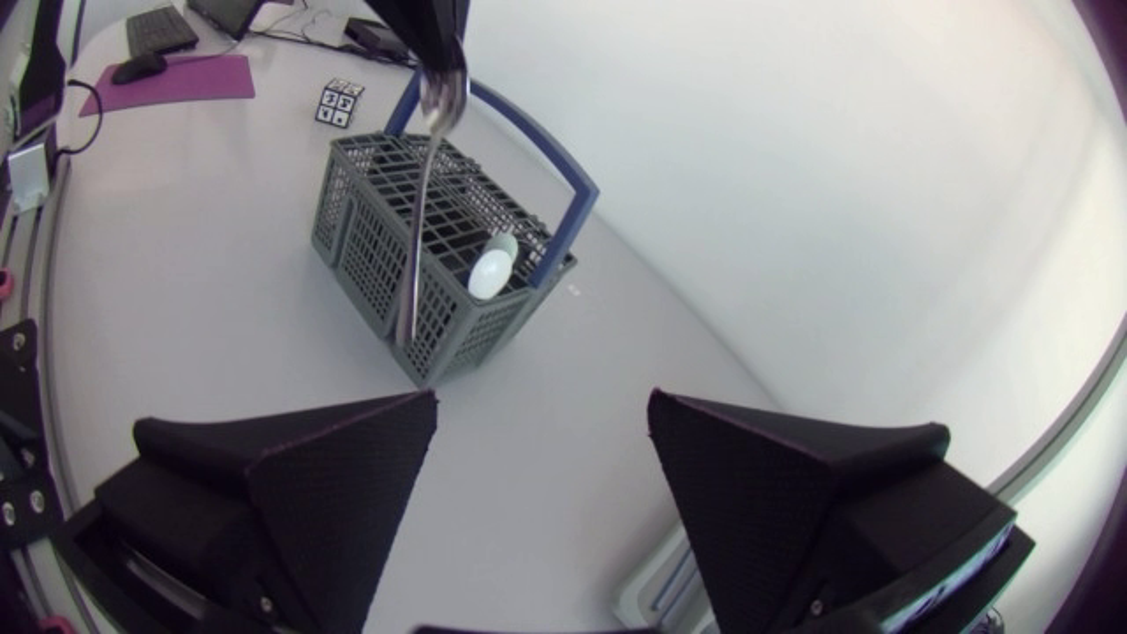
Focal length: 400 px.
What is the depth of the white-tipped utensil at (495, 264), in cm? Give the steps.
Real span ≈ 5.0 cm
Edges: (479, 297), (511, 233)
Apparent span = √((511 − 479)² + (297 − 233)²) = 72 px
Distance from the camera = focal length × real span ÷ apparent span = 400 × 5.0 ÷ 72 = 27.8 cm
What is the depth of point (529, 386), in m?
0.402
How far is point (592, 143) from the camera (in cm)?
79.8
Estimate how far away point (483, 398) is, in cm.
36.1
